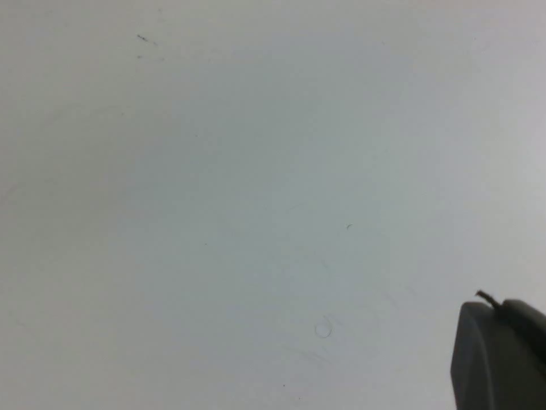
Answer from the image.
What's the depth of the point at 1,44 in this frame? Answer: The estimated depth of the point at 1,44 from the camera is 34 centimetres.
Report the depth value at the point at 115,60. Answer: The estimated depth of the point at 115,60 from the camera is 34 centimetres.
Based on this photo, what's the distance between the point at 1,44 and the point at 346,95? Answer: The estimated distance from the point at 346,95 to the point at 1,44 is 22 centimetres.
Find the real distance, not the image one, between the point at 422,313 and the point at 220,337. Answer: From the point at 422,313 to the point at 220,337 it is 13 centimetres.
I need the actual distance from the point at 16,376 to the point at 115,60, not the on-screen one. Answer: The point at 16,376 and the point at 115,60 sit about 20 centimetres from each other.
